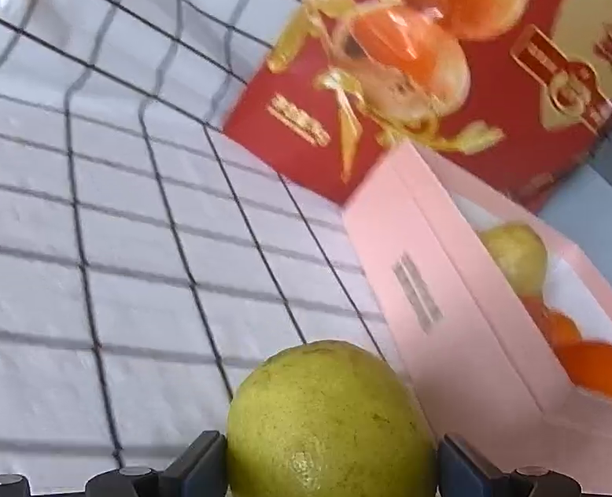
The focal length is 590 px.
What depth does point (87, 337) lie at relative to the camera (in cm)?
18.3

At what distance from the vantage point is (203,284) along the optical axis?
0.241 metres

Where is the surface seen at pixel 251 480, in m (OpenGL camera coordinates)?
(-0.012, -0.049, -0.119)

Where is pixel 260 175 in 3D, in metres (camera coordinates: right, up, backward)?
(-0.027, 0.044, -0.356)

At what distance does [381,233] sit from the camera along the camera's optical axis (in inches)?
13.04

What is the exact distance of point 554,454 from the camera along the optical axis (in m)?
0.226

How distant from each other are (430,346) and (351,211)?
12.3 cm

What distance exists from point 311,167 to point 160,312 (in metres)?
0.186

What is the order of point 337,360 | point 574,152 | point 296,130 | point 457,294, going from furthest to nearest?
point 574,152 > point 296,130 > point 457,294 > point 337,360

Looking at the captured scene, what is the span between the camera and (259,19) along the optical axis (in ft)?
1.258

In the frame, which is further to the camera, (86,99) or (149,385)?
(86,99)

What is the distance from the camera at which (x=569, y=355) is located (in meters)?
0.282

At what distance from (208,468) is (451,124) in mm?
294

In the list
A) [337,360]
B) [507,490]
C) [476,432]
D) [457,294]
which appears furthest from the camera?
[457,294]

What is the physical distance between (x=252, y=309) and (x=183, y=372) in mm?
57

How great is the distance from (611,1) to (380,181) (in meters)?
0.205

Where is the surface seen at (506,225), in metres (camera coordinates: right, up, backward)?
(0.133, 0.017, -0.376)

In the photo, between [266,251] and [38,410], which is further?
[266,251]

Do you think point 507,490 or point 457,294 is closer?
point 507,490

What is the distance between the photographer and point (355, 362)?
0.432 ft

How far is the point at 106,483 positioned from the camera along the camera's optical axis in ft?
0.295

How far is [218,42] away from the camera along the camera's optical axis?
1.198ft

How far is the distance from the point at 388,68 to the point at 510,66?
3.13 inches
